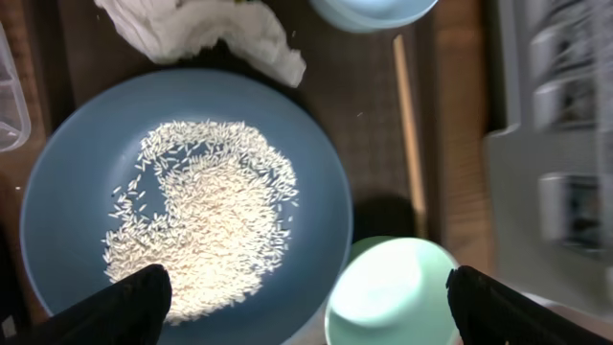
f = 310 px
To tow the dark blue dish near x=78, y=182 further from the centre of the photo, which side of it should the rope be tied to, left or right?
left

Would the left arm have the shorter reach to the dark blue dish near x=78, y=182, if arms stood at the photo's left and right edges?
yes

